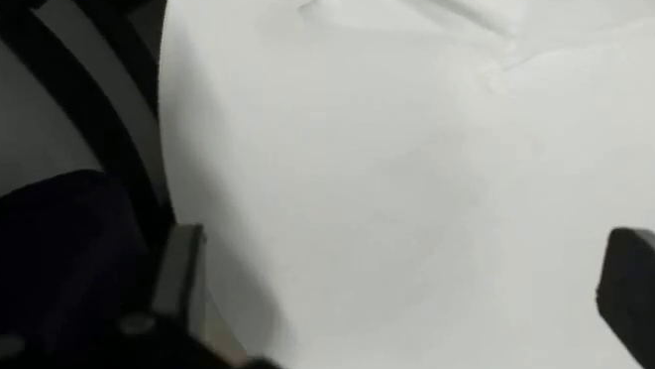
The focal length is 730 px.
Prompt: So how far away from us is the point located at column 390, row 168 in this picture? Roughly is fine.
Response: The picture puts the point located at column 390, row 168 at a depth of 0.58 m.

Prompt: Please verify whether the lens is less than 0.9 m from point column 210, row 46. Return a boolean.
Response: True

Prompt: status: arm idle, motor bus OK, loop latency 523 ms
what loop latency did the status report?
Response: The reported loop latency is 523 ms.

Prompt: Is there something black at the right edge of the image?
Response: Yes, there's a black part at the right edge.

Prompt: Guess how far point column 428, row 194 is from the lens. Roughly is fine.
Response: The z-distance from the camera to point column 428, row 194 is 0.59 m.

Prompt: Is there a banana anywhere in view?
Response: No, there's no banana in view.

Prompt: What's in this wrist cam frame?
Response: A large white sheet-like surface with some creases near the top fills most of the view, with dark gripper parts at the lower left and right edges.

